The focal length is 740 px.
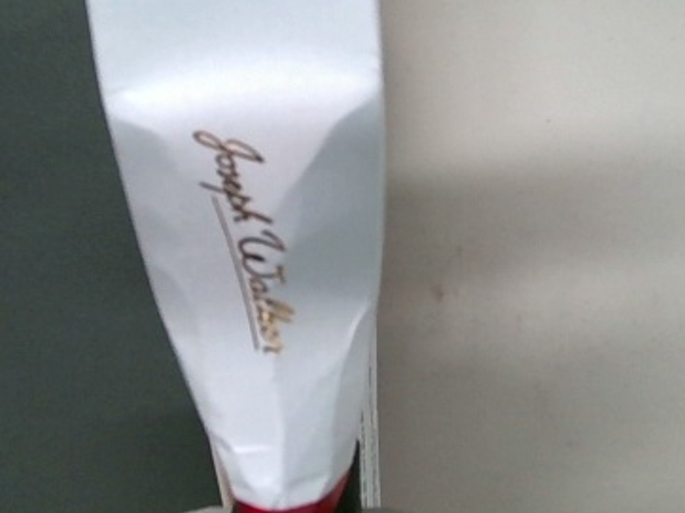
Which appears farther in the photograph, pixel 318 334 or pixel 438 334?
pixel 438 334

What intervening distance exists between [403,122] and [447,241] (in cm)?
3.5

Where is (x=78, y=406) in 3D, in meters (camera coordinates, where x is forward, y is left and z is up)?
(0.232, 0.083, -0.047)

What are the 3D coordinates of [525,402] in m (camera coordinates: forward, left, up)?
(0.215, -0.053, -0.042)

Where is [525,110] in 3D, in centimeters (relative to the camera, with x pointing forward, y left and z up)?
(18.9, -4.8, 3.8)

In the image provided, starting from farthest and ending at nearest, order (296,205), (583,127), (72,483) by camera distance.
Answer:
(72,483), (583,127), (296,205)

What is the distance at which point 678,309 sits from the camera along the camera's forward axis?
0.659 ft

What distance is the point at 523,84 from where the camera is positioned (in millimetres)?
187

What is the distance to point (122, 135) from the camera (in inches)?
3.87

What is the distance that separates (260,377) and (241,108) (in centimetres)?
3.7

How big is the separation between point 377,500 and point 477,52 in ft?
0.44

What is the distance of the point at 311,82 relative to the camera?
9.4 cm

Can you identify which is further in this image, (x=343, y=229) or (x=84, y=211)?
(x=84, y=211)

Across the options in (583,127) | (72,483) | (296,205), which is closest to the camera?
(296,205)

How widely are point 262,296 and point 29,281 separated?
0.483 ft

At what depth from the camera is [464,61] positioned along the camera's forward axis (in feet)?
0.61

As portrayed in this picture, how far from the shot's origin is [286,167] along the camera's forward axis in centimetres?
9.6

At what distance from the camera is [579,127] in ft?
0.62

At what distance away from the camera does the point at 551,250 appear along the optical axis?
0.656ft

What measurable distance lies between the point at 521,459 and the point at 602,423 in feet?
0.09

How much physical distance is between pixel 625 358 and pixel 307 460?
13.1cm

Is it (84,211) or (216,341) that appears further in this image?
(84,211)

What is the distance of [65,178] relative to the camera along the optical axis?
8.36 inches
